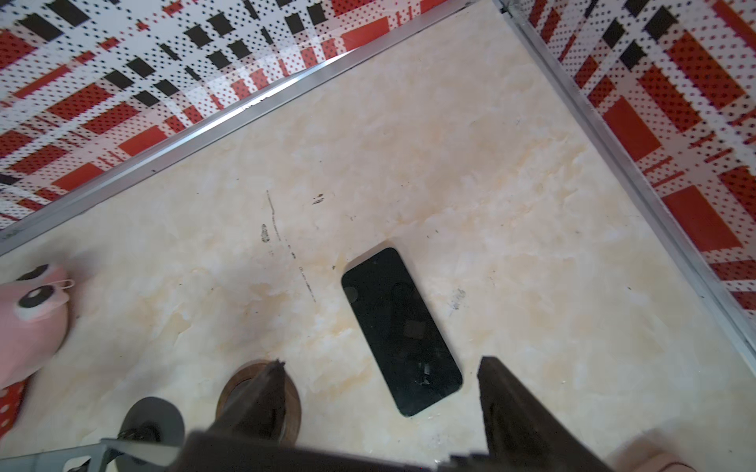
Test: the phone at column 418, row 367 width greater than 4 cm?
yes
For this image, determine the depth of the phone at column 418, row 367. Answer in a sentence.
From where the picture was taken, the phone at column 418, row 367 is about 25.8 cm away.
